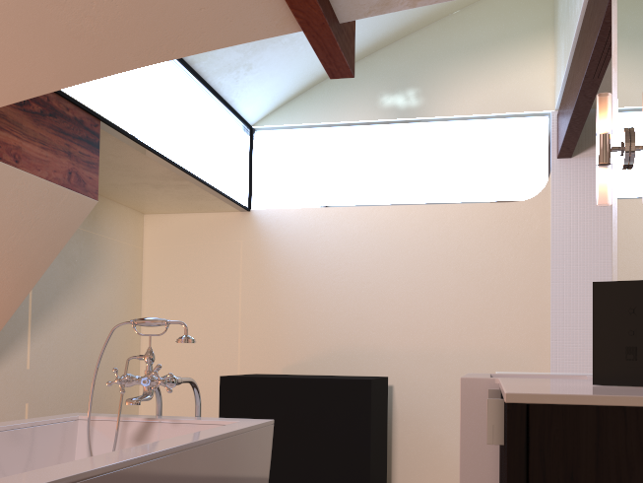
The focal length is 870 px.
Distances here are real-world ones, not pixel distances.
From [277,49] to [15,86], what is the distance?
9.69ft

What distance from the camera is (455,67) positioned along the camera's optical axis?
6.11m

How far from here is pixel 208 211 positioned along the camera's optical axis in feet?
20.4

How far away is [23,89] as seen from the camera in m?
2.71

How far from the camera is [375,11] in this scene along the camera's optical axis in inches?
133

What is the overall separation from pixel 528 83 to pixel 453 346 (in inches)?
71.3

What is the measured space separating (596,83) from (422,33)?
6.87 ft

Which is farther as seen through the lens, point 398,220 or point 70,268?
point 398,220

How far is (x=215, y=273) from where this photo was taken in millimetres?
6177

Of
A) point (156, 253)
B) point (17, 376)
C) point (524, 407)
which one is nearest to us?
point (524, 407)

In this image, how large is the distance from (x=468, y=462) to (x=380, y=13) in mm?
2095

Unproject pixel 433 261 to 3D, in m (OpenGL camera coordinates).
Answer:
(0.75, -0.14, -5.90)

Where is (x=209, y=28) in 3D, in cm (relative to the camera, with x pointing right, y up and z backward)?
(-37, 70, -295)

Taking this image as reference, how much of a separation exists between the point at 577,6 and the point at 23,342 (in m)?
3.32

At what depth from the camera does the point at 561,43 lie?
5439 mm

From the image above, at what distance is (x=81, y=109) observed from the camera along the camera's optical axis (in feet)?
12.1

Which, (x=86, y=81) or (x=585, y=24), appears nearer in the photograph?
(x=86, y=81)

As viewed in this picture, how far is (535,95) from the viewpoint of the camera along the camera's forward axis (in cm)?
598

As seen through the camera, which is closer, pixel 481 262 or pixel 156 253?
pixel 481 262

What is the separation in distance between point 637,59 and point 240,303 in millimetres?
3986

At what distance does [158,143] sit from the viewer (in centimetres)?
463

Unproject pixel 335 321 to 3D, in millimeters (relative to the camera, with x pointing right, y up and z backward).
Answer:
(94, -550, -5966)

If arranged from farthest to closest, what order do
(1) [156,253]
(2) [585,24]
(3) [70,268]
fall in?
1. (1) [156,253]
2. (3) [70,268]
3. (2) [585,24]
